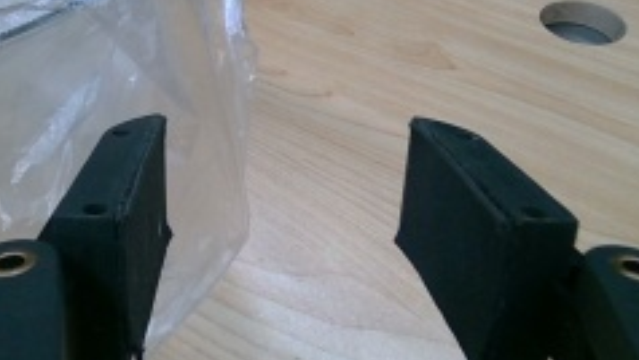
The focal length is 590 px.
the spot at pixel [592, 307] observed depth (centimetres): 7
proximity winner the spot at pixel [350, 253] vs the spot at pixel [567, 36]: spot at pixel [350, 253]
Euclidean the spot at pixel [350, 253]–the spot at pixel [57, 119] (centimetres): 16
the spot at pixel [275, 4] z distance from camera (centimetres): 40
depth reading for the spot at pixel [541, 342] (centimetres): 8
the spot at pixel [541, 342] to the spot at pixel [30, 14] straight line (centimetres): 11
